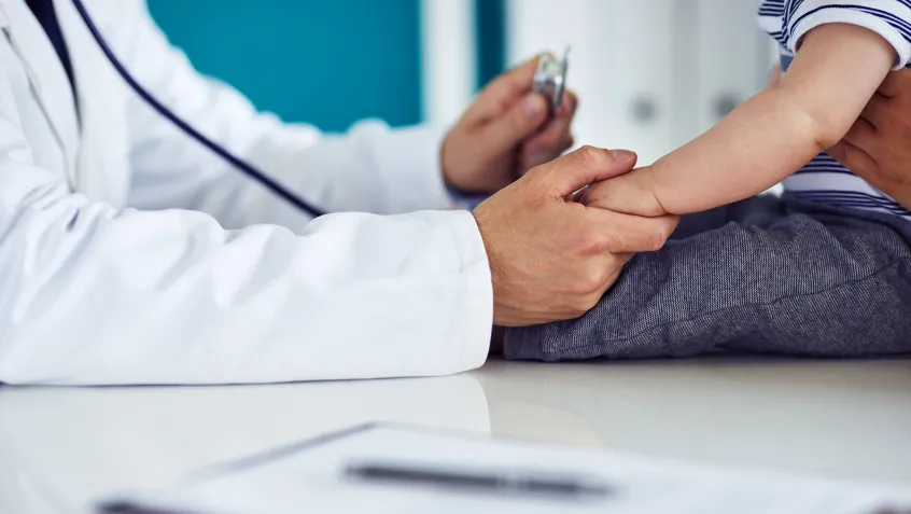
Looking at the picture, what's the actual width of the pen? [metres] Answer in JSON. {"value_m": 0.009}
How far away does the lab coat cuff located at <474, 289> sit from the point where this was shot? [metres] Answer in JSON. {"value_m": 0.987}
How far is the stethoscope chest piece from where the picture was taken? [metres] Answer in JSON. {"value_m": 1.358}
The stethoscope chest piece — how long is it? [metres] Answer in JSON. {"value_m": 0.052}
